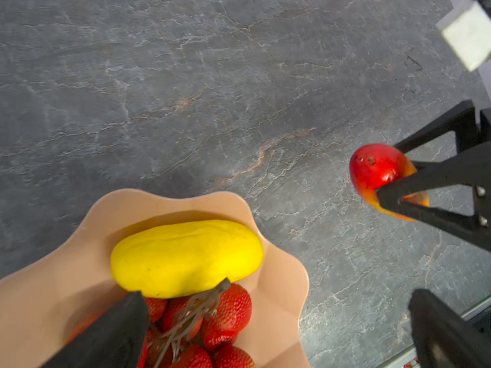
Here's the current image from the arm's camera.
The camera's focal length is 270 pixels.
(1) Teleop check — nudging the hand 10 centimeters forward, would it still be short of the peach scalloped plastic bowl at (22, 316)?
Options: Yes | No
Solution: No
(2) Estimate the distance between the fingertips and the yellow fruit.
Options: 8.2 centimeters | 13.6 centimeters
Solution: 13.6 centimeters
(3) To center the gripper on the peach scalloped plastic bowl, go left or right?
Options: right | left
Solution: left
(4) Where is the peach scalloped plastic bowl vertically relative to where my hand is pointing, in the wrist camera image?
Options: up: 9.1 centimeters | down: 9.1 centimeters
Solution: down: 9.1 centimeters
